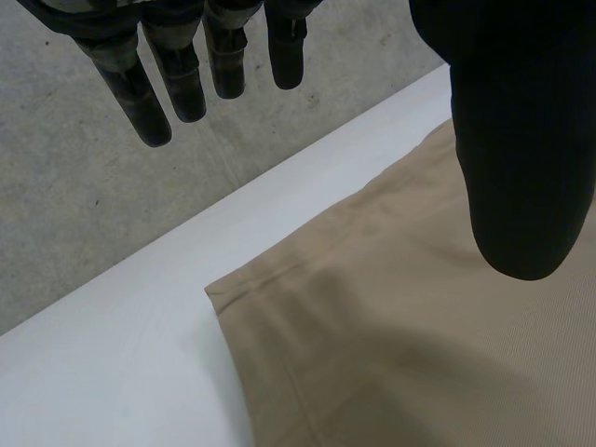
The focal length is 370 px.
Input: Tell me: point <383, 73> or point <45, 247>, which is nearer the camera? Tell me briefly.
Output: Point <45, 247>, I think.
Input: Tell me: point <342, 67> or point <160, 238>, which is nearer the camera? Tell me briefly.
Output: Point <160, 238>, I think.
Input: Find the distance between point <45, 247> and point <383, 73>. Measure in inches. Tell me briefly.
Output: My estimate is 27.5 inches.
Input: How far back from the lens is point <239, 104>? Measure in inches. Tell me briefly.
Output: Roughly 25.2 inches.
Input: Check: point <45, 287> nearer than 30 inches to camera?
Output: yep
